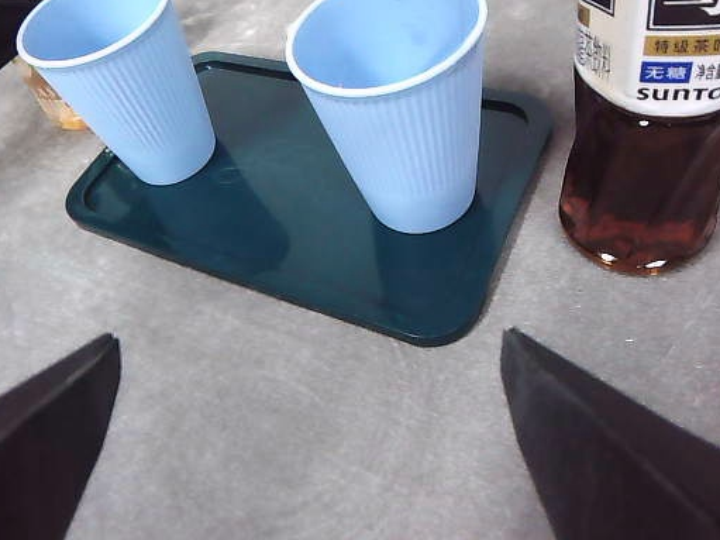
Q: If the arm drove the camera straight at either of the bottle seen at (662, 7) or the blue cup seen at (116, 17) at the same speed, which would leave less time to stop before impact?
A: the bottle
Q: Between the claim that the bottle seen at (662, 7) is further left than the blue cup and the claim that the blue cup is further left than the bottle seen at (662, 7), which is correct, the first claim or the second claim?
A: the second claim
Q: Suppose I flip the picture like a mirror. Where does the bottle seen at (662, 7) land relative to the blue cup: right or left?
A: left
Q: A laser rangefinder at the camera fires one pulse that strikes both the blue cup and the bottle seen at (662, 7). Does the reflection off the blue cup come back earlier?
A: no
